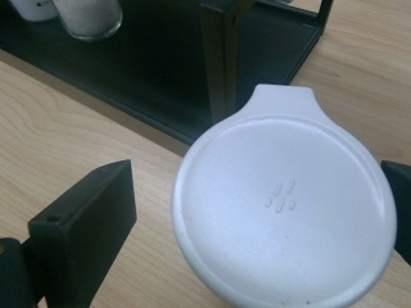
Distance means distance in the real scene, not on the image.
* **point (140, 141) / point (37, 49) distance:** 0.170 m
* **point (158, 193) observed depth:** 0.220 m
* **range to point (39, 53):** 0.307 m
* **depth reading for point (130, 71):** 0.285 m
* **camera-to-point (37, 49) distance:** 0.310 m
